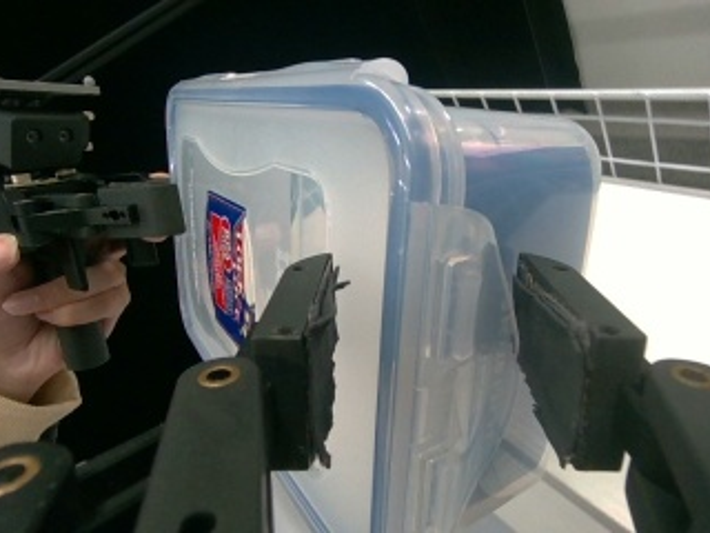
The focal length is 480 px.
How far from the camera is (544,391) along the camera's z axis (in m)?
0.081

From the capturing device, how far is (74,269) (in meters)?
0.269

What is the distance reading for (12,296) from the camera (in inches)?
11.58

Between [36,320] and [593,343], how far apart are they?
35.2 centimetres

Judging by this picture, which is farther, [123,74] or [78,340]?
[123,74]

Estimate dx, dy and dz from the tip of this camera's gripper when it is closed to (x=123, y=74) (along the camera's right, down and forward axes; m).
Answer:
(-0.487, -0.398, 0.898)

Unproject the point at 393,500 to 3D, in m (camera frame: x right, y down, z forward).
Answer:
(0.008, 0.046, 0.094)

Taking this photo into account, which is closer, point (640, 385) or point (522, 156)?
point (640, 385)

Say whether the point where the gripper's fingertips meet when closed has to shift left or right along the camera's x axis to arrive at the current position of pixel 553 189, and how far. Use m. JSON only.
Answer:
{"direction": "right", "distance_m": 0.028}

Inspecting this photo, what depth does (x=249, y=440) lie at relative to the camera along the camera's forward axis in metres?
0.054

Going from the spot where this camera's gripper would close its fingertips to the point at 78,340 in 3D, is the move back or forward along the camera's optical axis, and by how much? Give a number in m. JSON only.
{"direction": "forward", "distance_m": 0.208}

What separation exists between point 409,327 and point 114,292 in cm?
28.7

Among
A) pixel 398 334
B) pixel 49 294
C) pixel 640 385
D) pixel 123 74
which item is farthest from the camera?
pixel 123 74

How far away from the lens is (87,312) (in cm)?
31.1

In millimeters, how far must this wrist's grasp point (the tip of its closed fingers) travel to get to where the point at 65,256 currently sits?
235

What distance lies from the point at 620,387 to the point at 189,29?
115.3 cm

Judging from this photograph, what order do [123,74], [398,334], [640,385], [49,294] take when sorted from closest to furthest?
[640,385], [398,334], [49,294], [123,74]

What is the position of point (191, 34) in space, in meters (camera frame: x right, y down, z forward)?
(-0.340, -0.488, 1.031)

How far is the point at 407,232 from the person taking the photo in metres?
0.084

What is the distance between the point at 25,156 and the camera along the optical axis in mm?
279

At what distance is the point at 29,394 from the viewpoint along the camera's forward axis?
34.7cm

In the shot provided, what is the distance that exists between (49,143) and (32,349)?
0.140 meters

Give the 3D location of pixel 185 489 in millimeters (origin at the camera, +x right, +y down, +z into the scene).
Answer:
(-17, 22, 48)

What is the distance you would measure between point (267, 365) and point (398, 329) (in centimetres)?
2.8

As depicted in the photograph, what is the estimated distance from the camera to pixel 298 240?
0.496 ft

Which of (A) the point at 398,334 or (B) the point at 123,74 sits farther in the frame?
(B) the point at 123,74

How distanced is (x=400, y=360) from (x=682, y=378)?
0.045 metres
